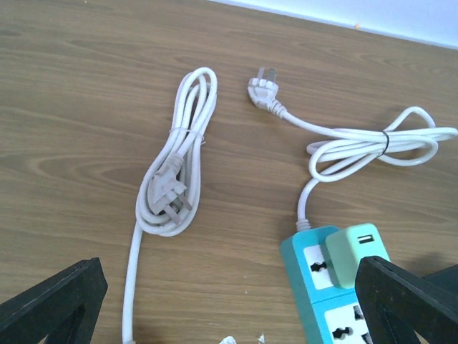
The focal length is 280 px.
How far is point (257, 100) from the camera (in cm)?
31.4
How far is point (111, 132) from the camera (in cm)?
28.6
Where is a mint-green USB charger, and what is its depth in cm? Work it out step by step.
Location: (358, 241)
Edges: (332, 264), (383, 244)
Apparent size = sqrt((383 - 332)^2 + (264 - 244)^2) = 55 px
Physical size: about 4.0 cm
Depth = focal length * physical size / apparent size = 280 * 4.0 / 55 = 20.4 cm
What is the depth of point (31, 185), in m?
0.251
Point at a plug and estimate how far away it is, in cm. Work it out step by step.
Location: (166, 190)
Edges: (162, 164), (172, 220)
Apparent size = sqrt((172 - 162)^2 + (220 - 164)^2) = 57 px
Physical size: about 4.9 cm
Depth = focal length * physical size / apparent size = 280 * 4.9 / 57 = 24.1 cm
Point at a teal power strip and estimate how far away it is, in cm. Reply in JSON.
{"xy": [322, 257], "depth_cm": 23.2}
